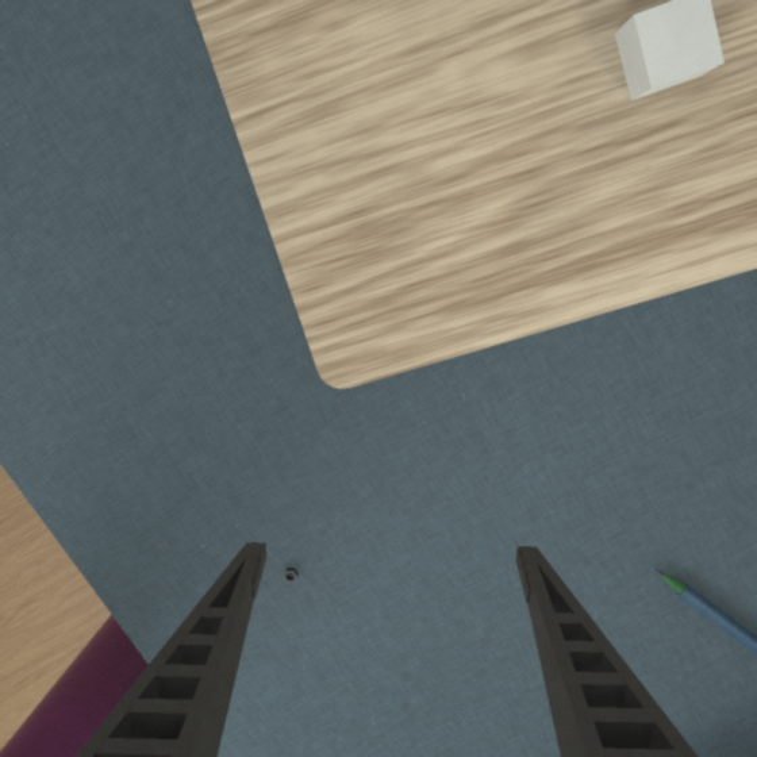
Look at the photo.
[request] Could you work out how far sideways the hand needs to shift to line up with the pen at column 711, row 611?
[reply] Right by 22.3 centimetres.
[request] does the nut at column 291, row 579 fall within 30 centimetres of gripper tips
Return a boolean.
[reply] False
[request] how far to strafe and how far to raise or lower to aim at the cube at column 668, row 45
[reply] Right by 14.7 centimetres, then up by 12.3 centimetres.
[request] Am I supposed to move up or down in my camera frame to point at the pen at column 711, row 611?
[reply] Down.
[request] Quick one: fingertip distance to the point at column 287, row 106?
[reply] Around 34.4 centimetres.
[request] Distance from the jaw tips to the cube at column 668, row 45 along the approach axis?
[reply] Around 27.9 centimetres.
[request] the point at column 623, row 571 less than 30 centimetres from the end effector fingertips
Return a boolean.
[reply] False
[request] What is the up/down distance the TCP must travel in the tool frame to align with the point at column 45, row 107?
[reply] Up by 8.9 centimetres.
